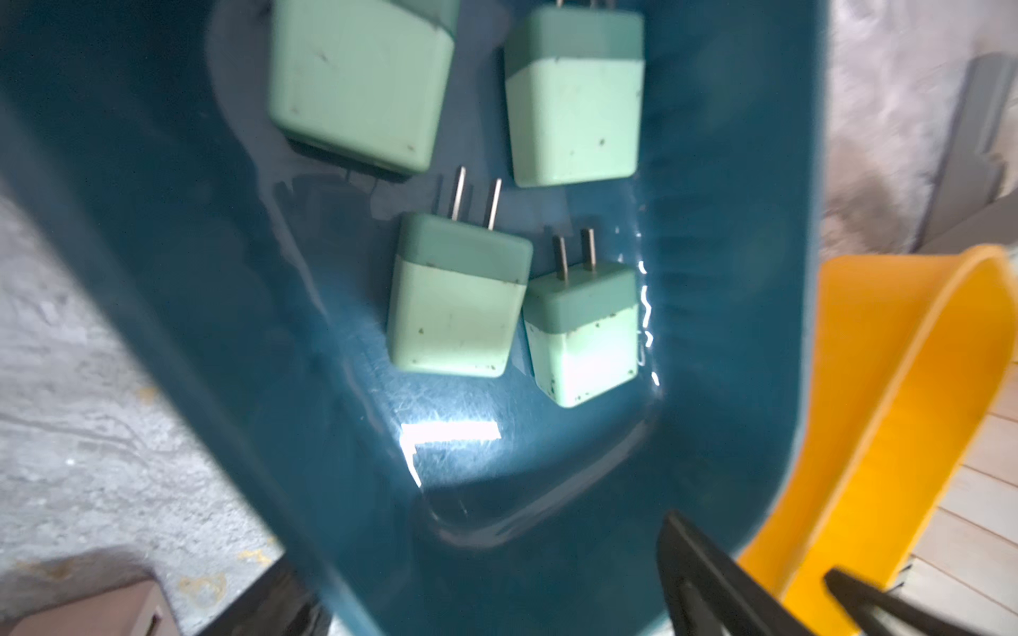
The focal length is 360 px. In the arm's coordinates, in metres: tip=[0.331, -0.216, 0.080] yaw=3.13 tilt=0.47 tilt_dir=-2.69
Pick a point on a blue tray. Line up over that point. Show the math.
Blue tray: pixel (717, 165)
Spot straight below the gripper: (444, 422)
Gap right in the picture ≈ 0.093 m
Gap up in the picture ≈ 0.091 m
Picture right, in the arm's axes = (cos(yaw), sin(yaw)) = (cos(3.13), sin(3.13)) = (-1.000, 0.012)
Picture up, in the arm's axes = (-sin(yaw), cos(yaw)) = (-0.012, -1.000)
Move = gap right × picture right + gap up × picture up = 0.093 × (-1.000, 0.012) + 0.091 × (-0.012, -1.000) = (-0.094, -0.090) m
Goal = tip + move = (0.331, -0.216) + (-0.094, -0.090) = (0.237, -0.306) m
Length of the move = √((-0.094)² + (-0.090)²) = 0.130 m
Lined up already (within 0.02 m)? 0.130 ≥ 0.02, so no
